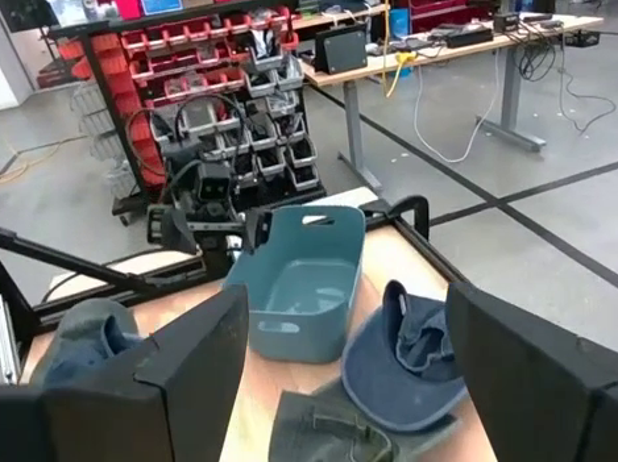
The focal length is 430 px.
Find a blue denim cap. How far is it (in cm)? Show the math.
Pixel: (402, 377)
Opposite edges: (360, 330), (461, 396)
Size in pixels = sqrt((461 - 360)^2 + (396 - 330)^2) = 121 px
True size ≈ 15.3 cm
Depth = focal length * true size / size in pixels = 430 * 15.3 / 121 = 54.4 cm
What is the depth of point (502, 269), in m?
1.97
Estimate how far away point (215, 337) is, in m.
0.08
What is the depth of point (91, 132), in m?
2.78
